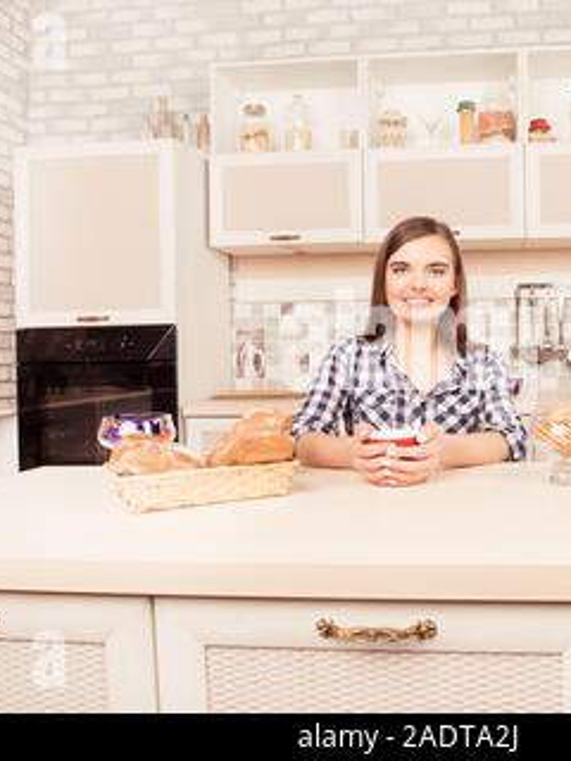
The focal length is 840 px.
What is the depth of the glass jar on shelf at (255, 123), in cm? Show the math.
Endpoints: (255, 101), (255, 152)
Actual span ≈ 20.9 cm
Span in the image = 152 − 101 = 51 px
Depth = focal length × actual span / span in the image = 840 × 20.9 / 51 = 344.2 cm
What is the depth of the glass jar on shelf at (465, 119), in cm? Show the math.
Endpoints: (465, 99), (468, 144)
Actual span ≈ 17.8 cm
Span in the image = √((468 − 465)² + (144 − 99)²) = 45 px
Depth = focal length × actual span / span in the image = 840 × 17.8 / 45 = 332.3 cm
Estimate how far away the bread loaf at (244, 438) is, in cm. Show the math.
Endpoints: (206, 455), (294, 449)
Actual span ≈ 13.0 cm
Span in the image = √((294 − 206)² + (455 − 449)²) = 88 px
Depth = focal length × actual span / span in the image = 840 × 13.0 / 88 = 124.1 cm
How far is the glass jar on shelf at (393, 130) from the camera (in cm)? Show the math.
Endpoints: (391, 109), (391, 147)
Actual span ≈ 15.0 cm
Span in the image = 147 − 109 = 38 px
Depth = focal length × actual span / span in the image = 840 × 15.0 / 38 = 331.6 cm
